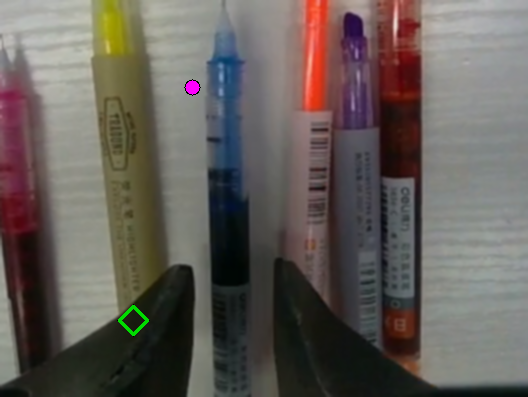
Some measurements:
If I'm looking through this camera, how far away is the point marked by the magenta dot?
0.152 m
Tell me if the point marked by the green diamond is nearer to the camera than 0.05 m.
no
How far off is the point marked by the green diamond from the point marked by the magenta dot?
0.067 m
